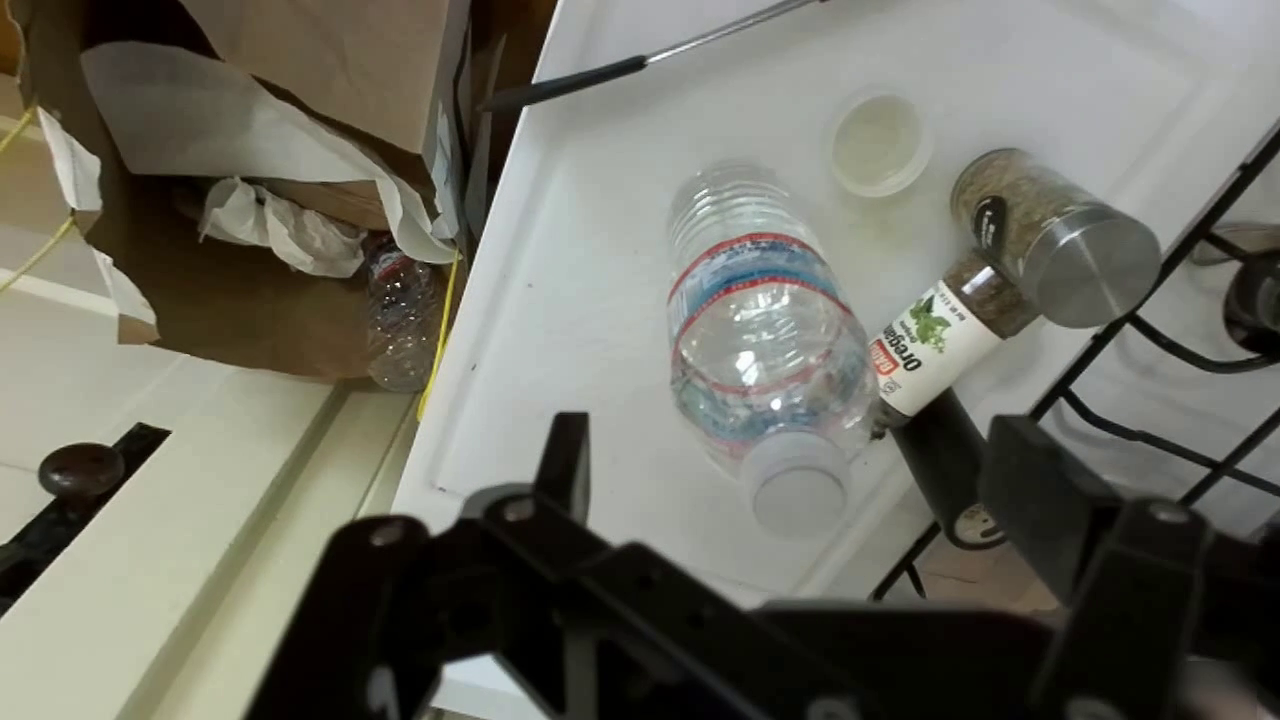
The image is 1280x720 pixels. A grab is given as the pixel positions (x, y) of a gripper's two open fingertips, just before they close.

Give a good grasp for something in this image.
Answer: [[681, 427], [881, 379]]

